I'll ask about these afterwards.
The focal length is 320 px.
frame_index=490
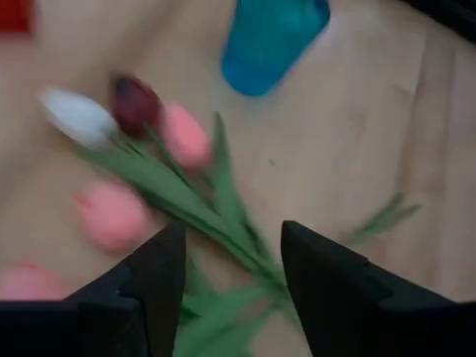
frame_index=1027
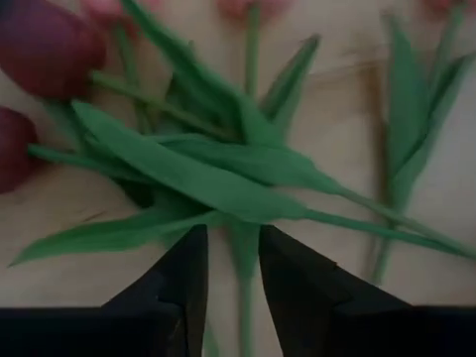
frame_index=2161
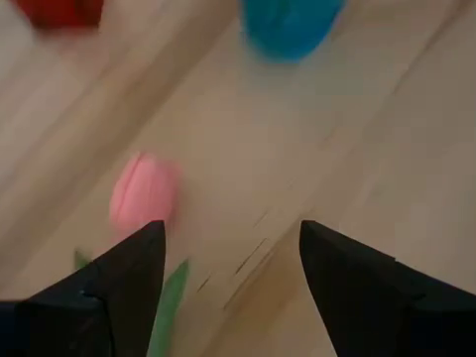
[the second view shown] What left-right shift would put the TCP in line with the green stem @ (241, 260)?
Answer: 0.6 cm to the right
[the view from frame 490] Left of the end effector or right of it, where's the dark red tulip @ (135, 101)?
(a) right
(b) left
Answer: (b) left
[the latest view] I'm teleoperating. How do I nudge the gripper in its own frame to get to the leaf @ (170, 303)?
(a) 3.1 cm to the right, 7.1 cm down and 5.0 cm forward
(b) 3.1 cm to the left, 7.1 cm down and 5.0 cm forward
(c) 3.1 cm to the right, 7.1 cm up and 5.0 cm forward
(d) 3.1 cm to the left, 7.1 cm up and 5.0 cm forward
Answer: (b) 3.1 cm to the left, 7.1 cm down and 5.0 cm forward
